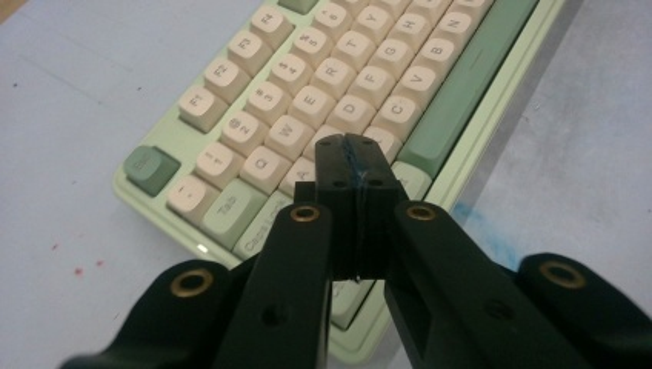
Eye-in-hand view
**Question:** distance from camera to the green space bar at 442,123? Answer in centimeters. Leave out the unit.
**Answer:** 14.3

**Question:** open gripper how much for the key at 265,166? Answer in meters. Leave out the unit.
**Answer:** 0.018

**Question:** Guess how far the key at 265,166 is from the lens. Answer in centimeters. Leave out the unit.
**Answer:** 14.5

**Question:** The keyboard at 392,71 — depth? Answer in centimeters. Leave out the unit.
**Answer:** 15.8

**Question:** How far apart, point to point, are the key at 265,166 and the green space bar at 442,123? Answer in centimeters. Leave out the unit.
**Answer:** 7.8

